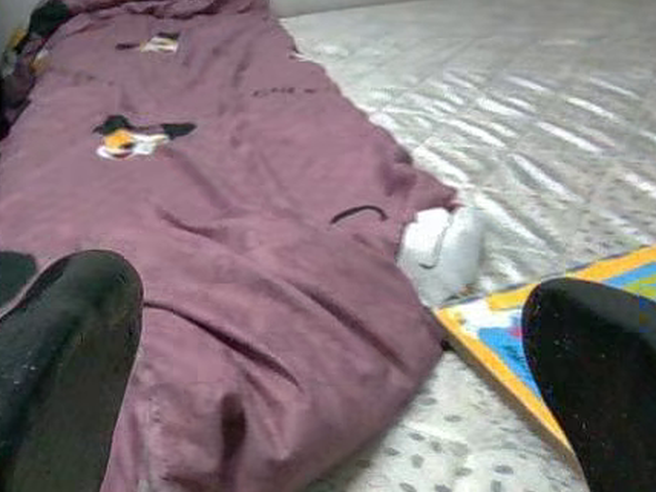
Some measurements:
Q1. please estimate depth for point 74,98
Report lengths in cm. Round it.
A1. ~84 cm.

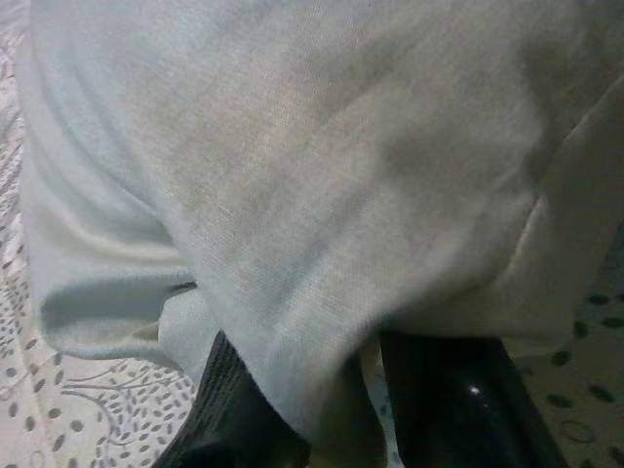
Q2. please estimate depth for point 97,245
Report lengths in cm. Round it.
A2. ~11 cm.

